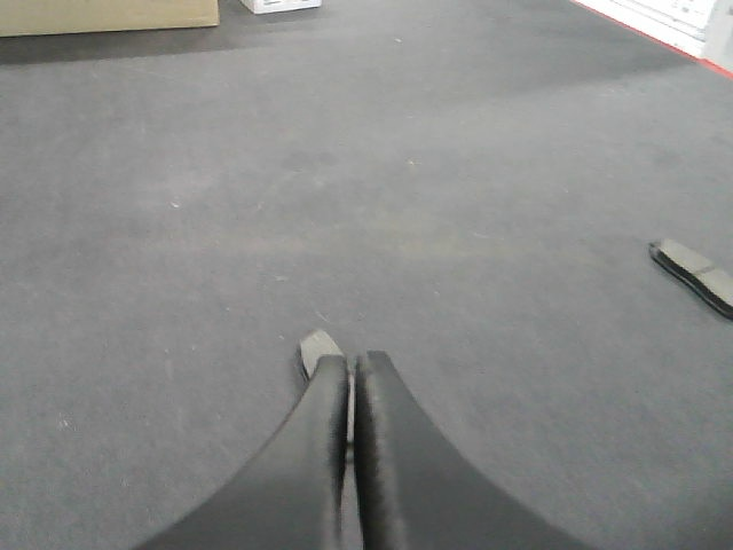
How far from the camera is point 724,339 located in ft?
1.555

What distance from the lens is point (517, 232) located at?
1.891 ft

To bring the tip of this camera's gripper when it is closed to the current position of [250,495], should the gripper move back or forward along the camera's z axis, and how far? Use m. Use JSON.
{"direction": "back", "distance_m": 0.052}

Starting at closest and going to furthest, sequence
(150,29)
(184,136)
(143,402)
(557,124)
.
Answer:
(143,402) → (184,136) → (557,124) → (150,29)

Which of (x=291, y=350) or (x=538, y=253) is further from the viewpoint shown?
(x=538, y=253)

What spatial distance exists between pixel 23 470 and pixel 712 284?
560mm

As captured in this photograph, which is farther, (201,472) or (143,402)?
(143,402)

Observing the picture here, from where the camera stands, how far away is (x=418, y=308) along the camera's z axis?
0.487 m

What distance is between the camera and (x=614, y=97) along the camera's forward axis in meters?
0.836

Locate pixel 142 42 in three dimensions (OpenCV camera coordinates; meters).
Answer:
(-0.349, -0.341, 0.941)

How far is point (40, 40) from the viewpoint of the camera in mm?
932

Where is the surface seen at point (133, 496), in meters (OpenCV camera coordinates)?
(-0.137, 0.154, 0.353)

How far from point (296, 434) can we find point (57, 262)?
501 mm

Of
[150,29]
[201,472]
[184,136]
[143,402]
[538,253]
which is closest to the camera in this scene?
[201,472]

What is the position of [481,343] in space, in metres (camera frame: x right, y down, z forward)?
(0.104, 0.076, 0.461)

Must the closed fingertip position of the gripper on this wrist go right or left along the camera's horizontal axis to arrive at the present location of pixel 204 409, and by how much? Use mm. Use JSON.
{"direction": "left", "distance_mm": 106}

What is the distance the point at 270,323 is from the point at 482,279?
19.7 cm

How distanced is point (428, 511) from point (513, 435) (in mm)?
363

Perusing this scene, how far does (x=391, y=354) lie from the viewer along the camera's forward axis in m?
0.447

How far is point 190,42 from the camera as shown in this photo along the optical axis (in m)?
0.948

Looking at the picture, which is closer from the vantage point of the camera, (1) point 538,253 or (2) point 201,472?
(2) point 201,472

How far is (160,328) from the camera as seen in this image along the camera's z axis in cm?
45.8

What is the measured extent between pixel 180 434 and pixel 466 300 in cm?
25.7

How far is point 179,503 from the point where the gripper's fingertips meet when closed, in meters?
0.284

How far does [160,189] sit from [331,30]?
553 millimetres

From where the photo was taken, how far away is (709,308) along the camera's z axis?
1.645 feet

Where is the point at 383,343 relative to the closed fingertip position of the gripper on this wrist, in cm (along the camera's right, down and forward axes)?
(2.4, 4.6, 33.6)
